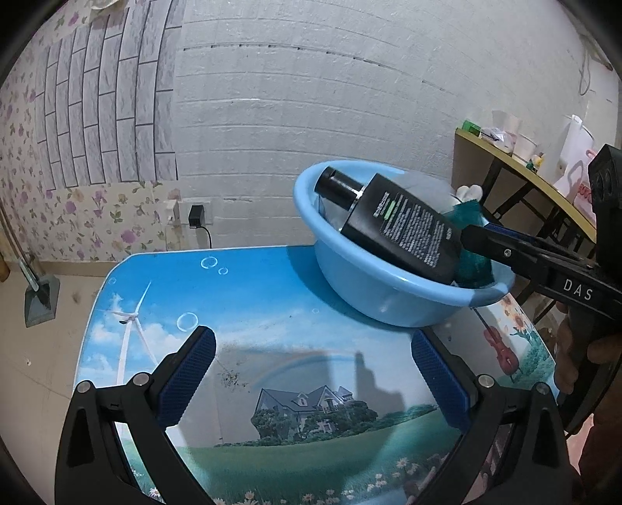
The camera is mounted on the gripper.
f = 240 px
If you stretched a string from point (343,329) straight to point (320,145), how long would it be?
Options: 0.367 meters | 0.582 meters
0.582 meters
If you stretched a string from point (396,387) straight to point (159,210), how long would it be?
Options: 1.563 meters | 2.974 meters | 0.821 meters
0.821 meters
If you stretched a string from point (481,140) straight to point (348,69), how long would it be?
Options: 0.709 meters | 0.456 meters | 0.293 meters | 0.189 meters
0.456 meters
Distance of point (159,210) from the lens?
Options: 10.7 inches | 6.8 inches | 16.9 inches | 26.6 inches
26.6 inches
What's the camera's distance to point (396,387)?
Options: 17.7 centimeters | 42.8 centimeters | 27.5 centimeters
17.7 centimeters
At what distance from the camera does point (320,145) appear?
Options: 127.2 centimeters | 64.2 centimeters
64.2 centimeters
